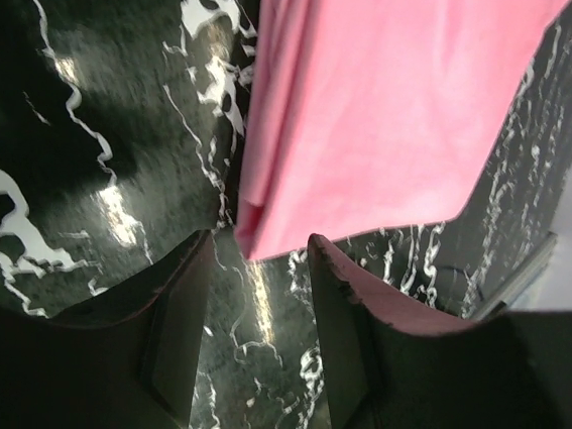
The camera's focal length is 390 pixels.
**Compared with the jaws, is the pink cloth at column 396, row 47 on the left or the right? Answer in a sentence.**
To bring the tool in line with the pink cloth at column 396, row 47, nudge it right.

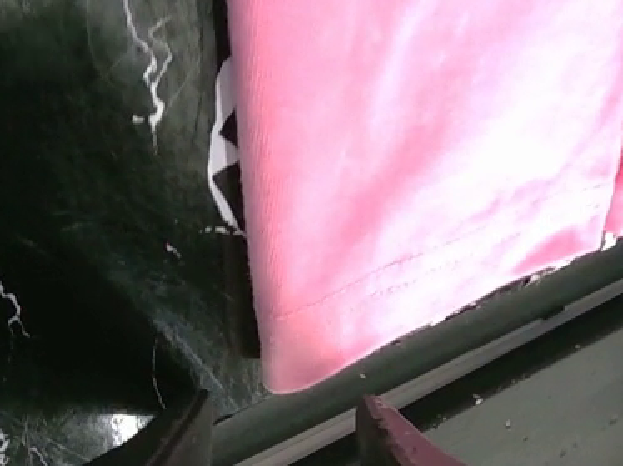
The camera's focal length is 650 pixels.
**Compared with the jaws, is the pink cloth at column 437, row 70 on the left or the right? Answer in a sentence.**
To bring the tool in line with the pink cloth at column 437, row 70, nudge it right.

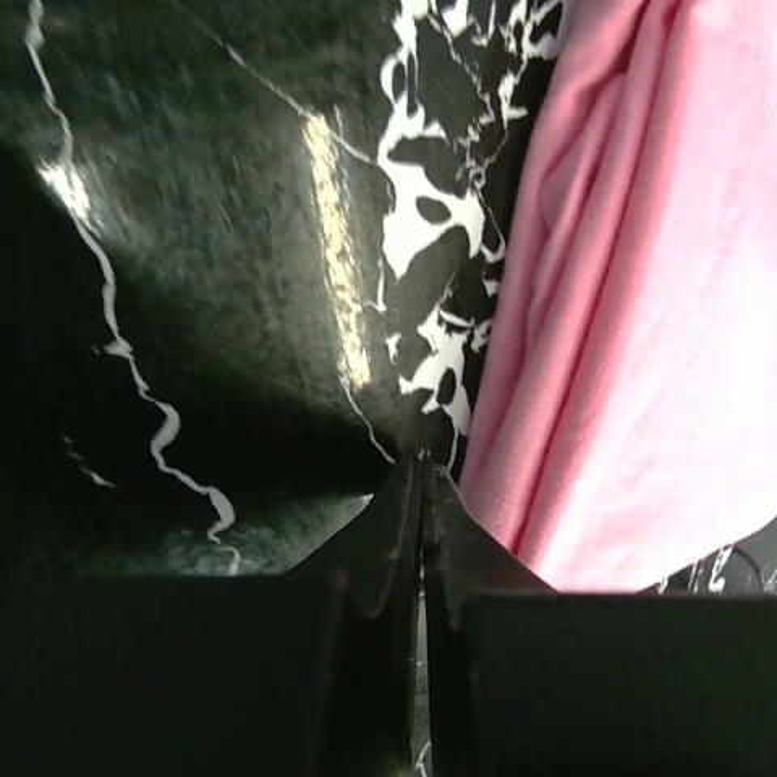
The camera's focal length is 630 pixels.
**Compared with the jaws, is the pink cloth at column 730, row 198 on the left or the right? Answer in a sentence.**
To bring the tool in line with the pink cloth at column 730, row 198, nudge it right.

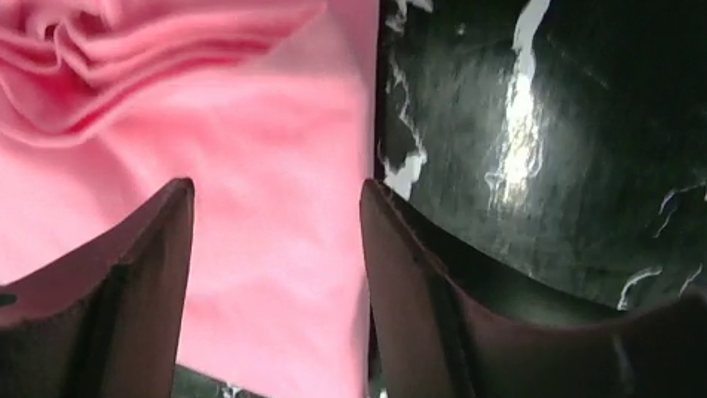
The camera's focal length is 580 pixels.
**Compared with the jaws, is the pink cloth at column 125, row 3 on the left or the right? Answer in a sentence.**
To bring the tool in line with the pink cloth at column 125, row 3, nudge it left.

